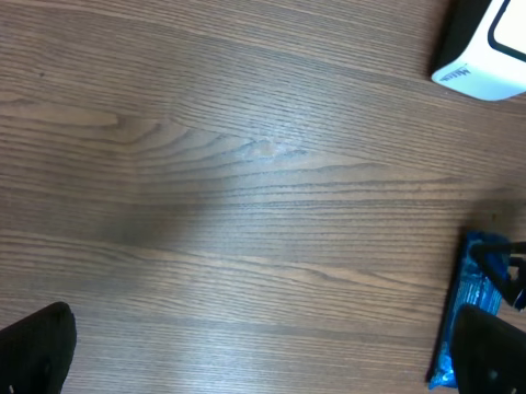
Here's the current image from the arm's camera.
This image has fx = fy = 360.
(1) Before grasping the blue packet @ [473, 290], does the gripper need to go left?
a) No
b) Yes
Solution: a
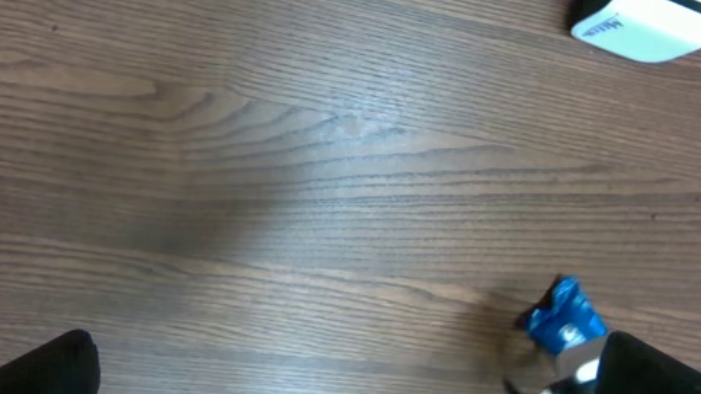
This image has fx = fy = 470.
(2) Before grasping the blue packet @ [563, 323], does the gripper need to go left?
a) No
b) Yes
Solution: a
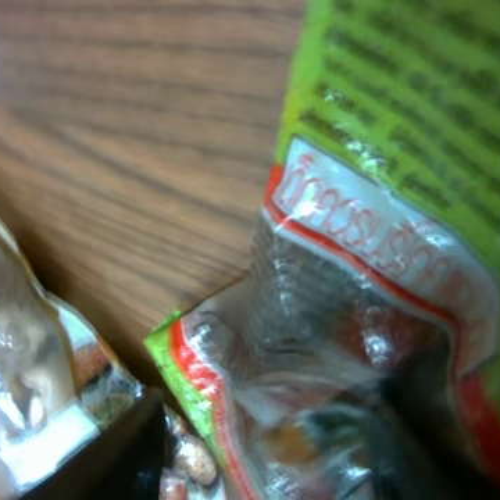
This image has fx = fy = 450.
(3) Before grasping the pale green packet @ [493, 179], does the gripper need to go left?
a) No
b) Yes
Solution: a
